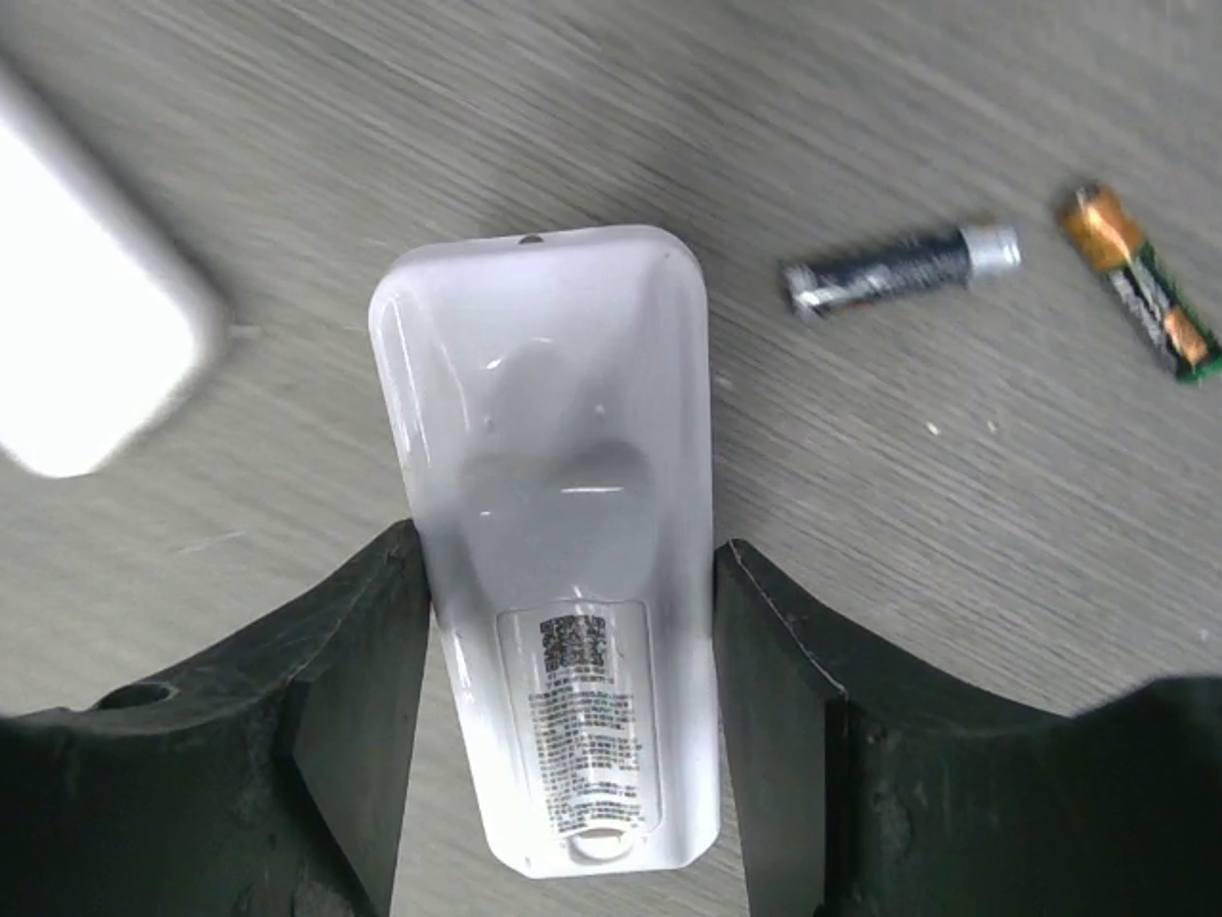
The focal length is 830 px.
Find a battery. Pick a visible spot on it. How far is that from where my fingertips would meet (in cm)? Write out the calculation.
Where the fingertips would meet: pixel (573, 555), depth: about 14.9 cm
Battery: pixel (1106, 234), depth: about 14.9 cm
Ahead = object depth - fingertip depth = 14.9 - 14.9 = 0.0 cm
Right of the fingertips: about 9.7 cm
Down from the fingertips: about -5.8 cm
Distance = sqrt(ahead^2 + right^2 + down^2) = sqrt(0.0^2 + 9.7^2 + (-5.8)^2) = 11.3 cm
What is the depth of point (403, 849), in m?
0.222
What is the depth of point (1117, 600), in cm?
18.1
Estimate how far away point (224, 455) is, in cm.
18.9
